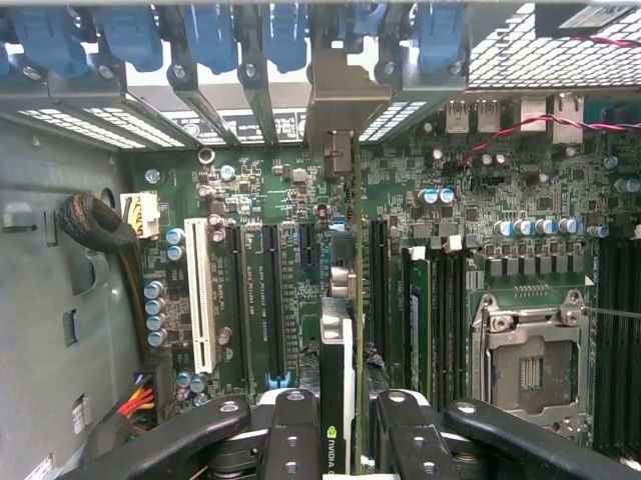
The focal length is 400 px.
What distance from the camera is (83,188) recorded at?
0.179 m

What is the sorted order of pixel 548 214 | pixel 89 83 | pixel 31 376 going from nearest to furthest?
pixel 89 83 → pixel 31 376 → pixel 548 214

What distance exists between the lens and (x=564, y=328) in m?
0.238

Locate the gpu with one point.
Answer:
(342,331)

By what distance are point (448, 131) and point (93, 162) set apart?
0.594 ft

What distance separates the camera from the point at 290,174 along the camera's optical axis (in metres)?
0.224

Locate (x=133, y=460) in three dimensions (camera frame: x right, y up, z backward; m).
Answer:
(-0.036, -0.042, -0.076)

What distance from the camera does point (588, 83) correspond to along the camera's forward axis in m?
0.191

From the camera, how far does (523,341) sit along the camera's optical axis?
9.27 inches

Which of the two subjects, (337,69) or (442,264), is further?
(442,264)

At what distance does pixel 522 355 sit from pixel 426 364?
77 mm

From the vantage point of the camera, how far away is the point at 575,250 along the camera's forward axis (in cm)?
23.8

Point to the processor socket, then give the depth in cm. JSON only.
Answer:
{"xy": [531, 366], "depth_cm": 24.2}

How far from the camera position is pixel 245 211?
0.224m

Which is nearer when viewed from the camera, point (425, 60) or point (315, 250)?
point (425, 60)

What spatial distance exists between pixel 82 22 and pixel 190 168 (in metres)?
0.118

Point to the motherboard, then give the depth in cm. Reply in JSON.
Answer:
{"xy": [280, 199], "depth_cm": 22.5}

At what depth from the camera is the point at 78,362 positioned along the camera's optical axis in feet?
0.559

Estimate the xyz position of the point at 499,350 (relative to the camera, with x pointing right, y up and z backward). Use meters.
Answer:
(0.109, -0.064, -0.238)
